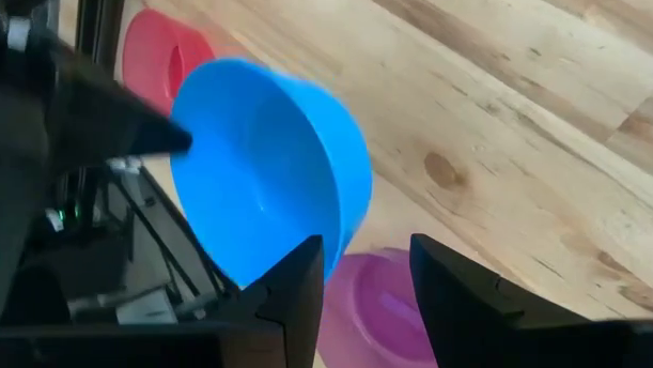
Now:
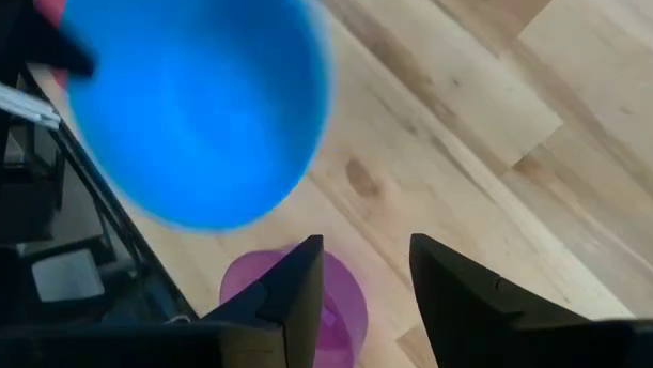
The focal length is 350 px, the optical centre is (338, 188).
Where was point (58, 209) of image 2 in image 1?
[130, 260]
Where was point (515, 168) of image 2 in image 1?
[622, 129]
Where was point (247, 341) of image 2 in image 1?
on the gripper
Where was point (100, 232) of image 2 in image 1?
[168, 279]
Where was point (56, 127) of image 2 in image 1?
[136, 172]
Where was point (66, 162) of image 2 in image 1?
[136, 217]
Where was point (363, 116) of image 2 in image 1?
[438, 105]
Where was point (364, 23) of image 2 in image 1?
[428, 14]
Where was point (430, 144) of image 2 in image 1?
[515, 121]
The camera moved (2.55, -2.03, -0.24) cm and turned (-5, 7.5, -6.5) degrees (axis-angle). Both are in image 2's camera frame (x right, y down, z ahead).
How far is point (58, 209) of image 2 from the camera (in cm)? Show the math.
In image 1: (130, 260)
Lens distortion: small
With the camera's turn undone = (130, 260) rotated by (5, -7.5, 6.5) degrees = (60, 205)
Shift in y = 205 - 209 = -4 px, too small to triangulate
Depth by eye ≈ 243.8 cm
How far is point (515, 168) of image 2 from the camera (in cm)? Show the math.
In image 1: (622, 129)
Lens distortion: small
With the camera's turn undone = (622, 129) rotated by (5, -7.5, 6.5) degrees = (562, 132)
Shift in x = 562 - 515 = 47 px
Pixels from centre = 562 - 338 = 224 px
Depth = (focal length * move right - pixels from centre * move ahead) / shift = (350 * 2.55 - 224 * (-0.24)) / 47 = (892.5 - (-53.76)) / 47 = 946.26 / 47 = 20.1 cm
